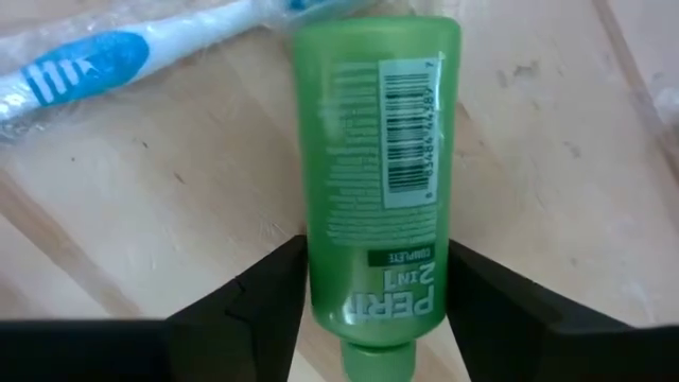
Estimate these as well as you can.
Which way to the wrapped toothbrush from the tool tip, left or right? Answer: left
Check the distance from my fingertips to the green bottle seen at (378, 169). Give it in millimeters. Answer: around 40 millimetres
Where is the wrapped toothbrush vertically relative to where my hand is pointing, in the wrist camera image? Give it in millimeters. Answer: 58 millimetres up
